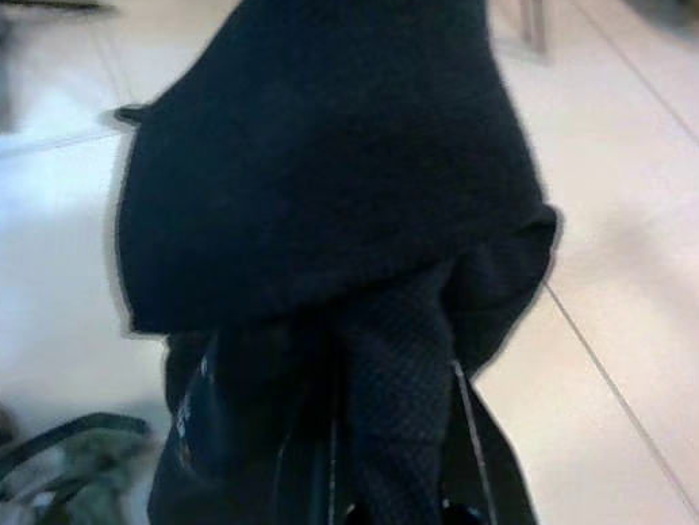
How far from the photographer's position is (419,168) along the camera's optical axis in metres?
0.069

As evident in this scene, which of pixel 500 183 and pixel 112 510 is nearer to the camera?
pixel 500 183

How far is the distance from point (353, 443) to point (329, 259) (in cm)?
2.3

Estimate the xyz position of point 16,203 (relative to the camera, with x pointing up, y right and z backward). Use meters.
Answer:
(0.092, -0.522, -0.841)

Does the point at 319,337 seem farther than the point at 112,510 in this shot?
No

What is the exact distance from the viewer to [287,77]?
7.2 centimetres

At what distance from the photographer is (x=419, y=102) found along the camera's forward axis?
6.8cm

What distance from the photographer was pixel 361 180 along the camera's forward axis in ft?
0.226

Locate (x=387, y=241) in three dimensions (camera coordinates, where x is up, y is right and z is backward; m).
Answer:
(0.003, 0.005, -0.069)

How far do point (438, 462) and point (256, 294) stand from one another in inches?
1.24

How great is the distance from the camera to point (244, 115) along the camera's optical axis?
0.246 ft

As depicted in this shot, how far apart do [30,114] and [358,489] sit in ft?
3.330

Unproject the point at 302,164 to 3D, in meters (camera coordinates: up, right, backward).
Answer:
(0.013, -0.006, -0.070)

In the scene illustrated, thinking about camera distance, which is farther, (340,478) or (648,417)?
(648,417)

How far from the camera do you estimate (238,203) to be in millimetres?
74

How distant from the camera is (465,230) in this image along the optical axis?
0.229 ft

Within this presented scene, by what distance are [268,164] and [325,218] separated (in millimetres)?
11

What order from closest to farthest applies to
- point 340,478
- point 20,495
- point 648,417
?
point 340,478, point 20,495, point 648,417

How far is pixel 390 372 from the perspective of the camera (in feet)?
0.221

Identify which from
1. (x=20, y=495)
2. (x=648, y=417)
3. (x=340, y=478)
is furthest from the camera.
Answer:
(x=648, y=417)

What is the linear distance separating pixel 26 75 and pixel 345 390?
41.50 inches

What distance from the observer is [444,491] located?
0.210 ft
